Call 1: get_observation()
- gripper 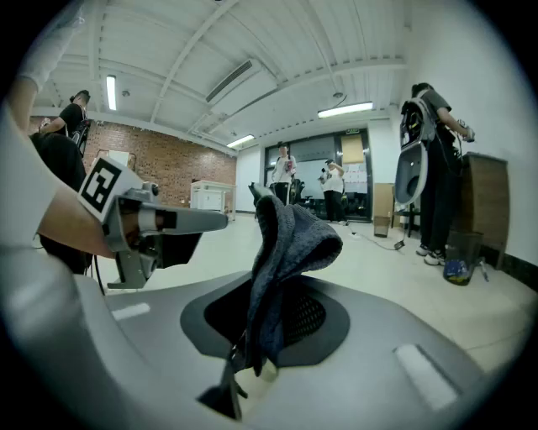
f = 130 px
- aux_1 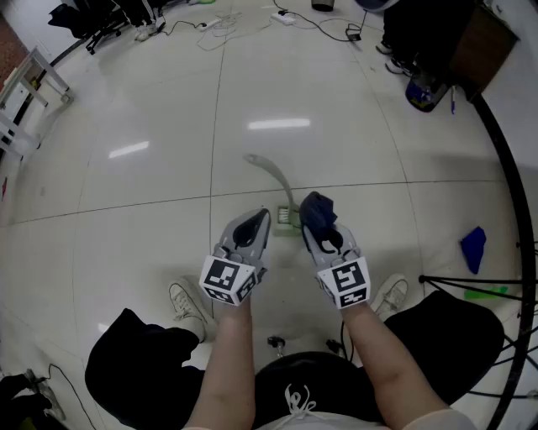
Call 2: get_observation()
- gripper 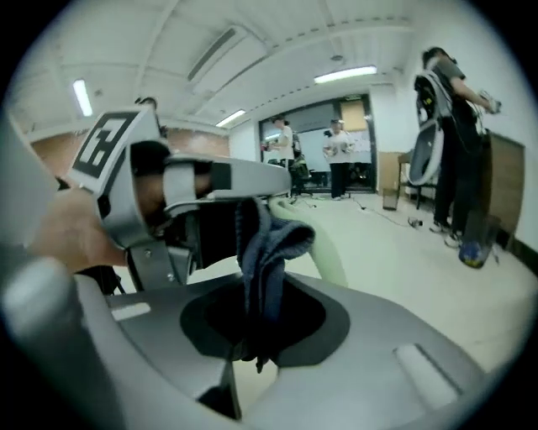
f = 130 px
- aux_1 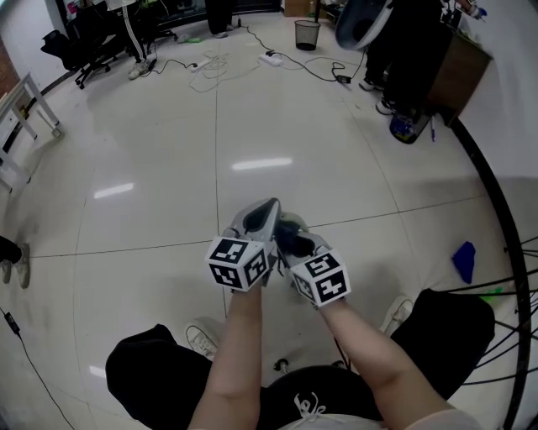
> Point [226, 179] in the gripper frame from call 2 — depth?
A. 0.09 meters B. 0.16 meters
A
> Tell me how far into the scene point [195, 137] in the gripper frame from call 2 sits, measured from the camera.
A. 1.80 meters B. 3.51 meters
B
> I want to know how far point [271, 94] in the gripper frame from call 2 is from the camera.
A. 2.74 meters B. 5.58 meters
A
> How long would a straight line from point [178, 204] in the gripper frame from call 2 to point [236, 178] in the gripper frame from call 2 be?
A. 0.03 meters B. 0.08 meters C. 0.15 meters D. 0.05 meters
D
